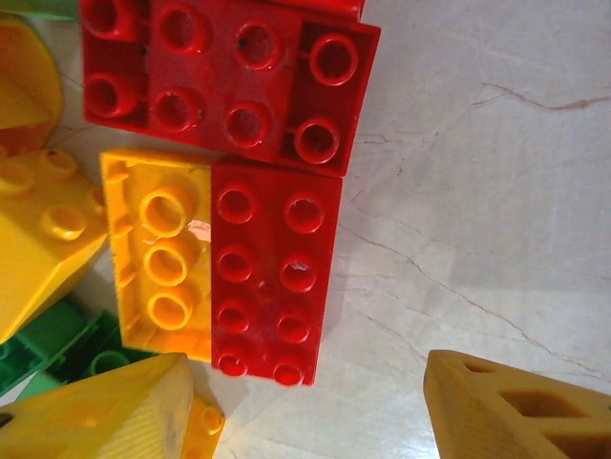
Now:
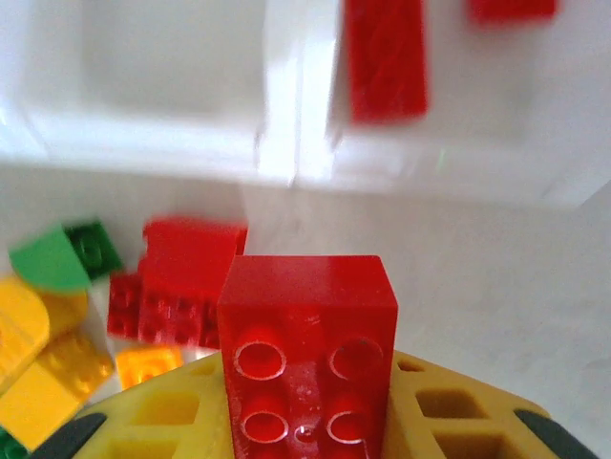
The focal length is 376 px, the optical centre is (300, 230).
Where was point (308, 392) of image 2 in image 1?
moved
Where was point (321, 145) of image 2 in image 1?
out of view
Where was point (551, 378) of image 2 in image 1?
out of view
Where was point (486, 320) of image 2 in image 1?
out of view
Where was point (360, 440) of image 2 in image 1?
moved
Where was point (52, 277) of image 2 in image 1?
out of view
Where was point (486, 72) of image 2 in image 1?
out of view
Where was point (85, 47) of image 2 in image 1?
out of view
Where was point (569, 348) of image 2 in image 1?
out of view
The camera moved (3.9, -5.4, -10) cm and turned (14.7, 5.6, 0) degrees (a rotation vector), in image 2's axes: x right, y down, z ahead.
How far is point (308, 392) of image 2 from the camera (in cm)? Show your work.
In image 1: it moved, so can't triangulate
Estimated depth ≈ 7.1 cm
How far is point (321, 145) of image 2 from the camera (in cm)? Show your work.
In image 1: out of view, so can't triangulate
Estimated depth ≈ 13.9 cm
